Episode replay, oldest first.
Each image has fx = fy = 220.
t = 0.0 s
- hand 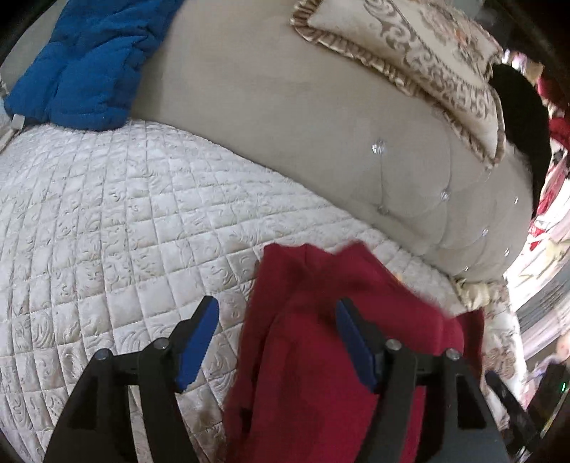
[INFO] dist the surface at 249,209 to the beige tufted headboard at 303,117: 177 mm
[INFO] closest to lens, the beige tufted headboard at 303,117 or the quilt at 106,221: the quilt
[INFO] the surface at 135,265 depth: 175 mm
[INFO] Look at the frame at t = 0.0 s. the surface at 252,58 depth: 259 mm
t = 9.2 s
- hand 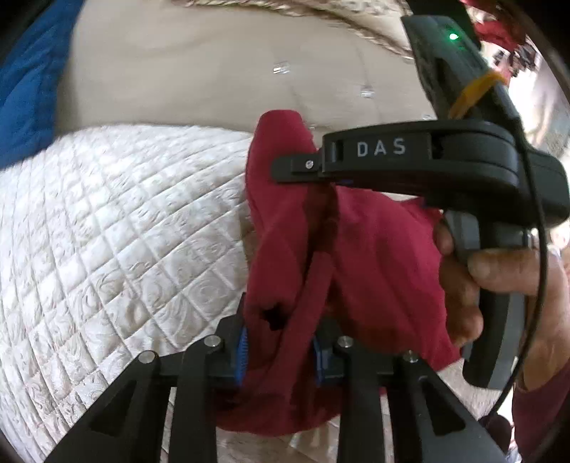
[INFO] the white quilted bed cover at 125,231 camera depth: 175 mm
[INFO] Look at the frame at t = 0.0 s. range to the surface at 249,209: 276 mm
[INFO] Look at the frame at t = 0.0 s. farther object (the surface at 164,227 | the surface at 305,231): the surface at 305,231
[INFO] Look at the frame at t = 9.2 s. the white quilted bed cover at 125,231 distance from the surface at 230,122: 266 mm
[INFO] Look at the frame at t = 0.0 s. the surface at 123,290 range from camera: 158 mm
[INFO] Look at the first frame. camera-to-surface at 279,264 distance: 203 mm
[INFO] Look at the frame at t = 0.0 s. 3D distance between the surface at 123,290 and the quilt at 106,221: 85 mm
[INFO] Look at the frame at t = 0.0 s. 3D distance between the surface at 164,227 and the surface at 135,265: 54 mm
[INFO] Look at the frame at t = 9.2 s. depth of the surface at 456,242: 78 mm
